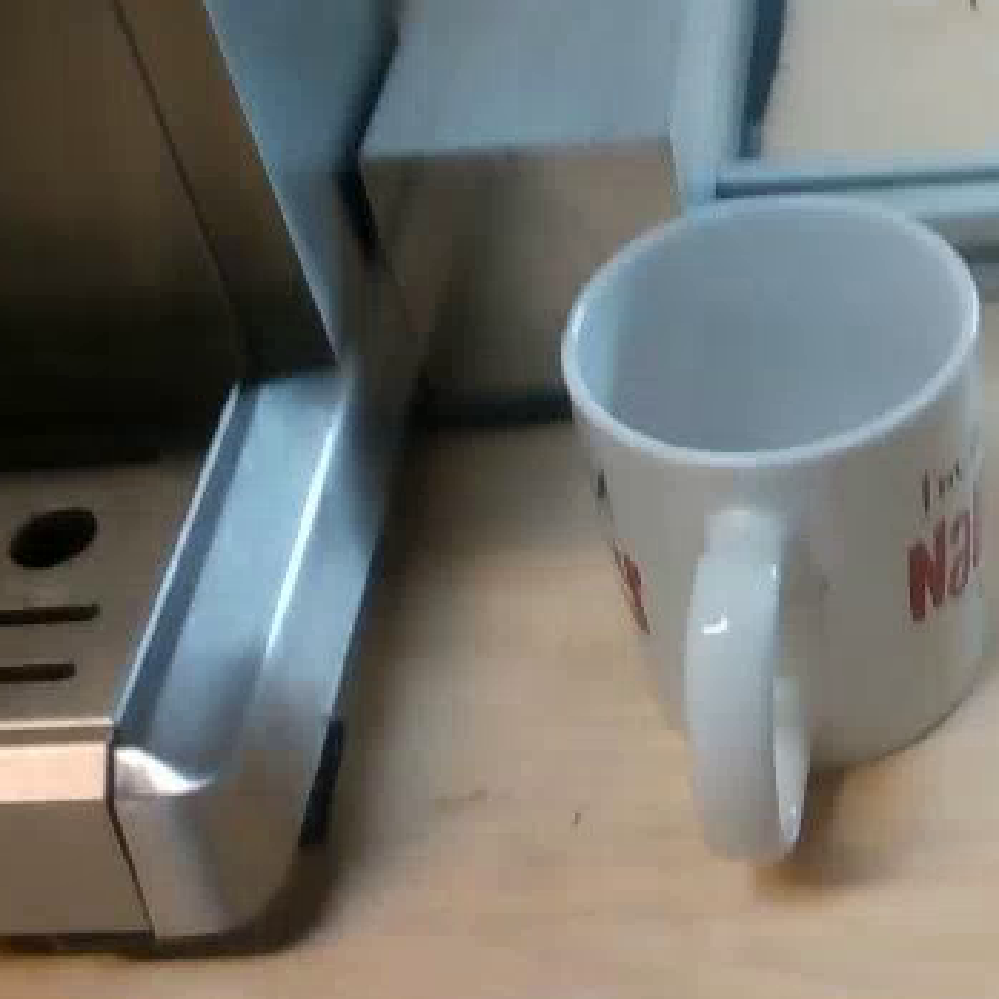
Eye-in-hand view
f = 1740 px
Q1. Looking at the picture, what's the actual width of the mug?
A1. Approx. 7.3 cm

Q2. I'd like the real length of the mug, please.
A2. Approx. 11.7 cm

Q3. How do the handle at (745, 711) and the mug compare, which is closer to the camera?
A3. The handle

